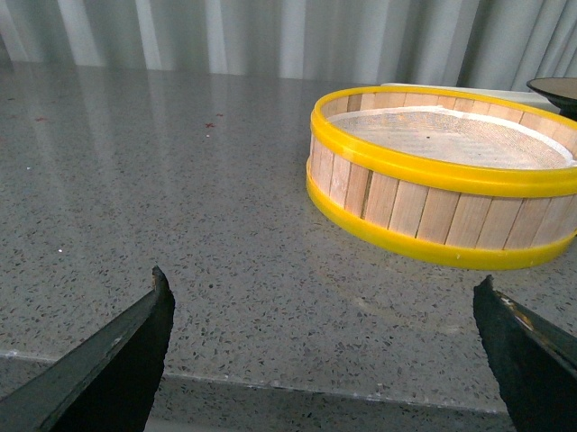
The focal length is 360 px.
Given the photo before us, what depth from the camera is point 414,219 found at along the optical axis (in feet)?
0.739

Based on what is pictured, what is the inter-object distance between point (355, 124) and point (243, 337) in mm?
265

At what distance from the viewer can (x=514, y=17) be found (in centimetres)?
64.7

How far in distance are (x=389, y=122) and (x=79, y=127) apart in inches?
14.54

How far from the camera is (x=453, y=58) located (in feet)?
2.309

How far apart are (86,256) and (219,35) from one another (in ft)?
2.079

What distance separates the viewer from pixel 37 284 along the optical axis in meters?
0.202

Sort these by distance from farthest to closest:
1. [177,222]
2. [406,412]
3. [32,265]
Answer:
[177,222] → [32,265] → [406,412]

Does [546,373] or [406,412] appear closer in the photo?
[546,373]

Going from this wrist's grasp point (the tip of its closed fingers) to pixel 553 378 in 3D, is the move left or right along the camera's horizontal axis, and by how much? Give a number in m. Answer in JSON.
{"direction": "right", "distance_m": 0.046}

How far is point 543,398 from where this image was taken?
76 millimetres

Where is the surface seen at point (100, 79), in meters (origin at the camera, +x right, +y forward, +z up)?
(-0.369, 0.699, 0.279)

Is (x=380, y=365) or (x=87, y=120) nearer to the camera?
(x=380, y=365)

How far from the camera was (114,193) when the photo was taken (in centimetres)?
29.7

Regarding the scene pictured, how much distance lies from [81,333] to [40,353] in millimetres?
18

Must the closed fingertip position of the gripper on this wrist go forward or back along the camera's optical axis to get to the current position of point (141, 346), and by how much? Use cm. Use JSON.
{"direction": "back", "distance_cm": 2.2}

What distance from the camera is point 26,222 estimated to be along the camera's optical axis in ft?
0.837

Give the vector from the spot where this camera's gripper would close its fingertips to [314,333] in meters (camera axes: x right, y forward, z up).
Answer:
(0.004, 0.079, -0.035)

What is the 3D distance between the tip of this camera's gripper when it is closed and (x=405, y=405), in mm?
87

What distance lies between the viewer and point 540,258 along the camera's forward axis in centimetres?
23.3

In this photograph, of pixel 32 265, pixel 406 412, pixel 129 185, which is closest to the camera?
pixel 406 412

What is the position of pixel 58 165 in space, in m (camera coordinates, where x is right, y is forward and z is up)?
(-0.220, 0.341, 0.054)

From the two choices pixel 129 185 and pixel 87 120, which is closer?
pixel 129 185

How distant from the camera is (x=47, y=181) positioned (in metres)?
0.311

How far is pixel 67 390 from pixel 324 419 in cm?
12.6

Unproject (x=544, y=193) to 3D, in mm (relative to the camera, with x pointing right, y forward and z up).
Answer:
(146, 202, 16)

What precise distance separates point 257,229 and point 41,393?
201 millimetres
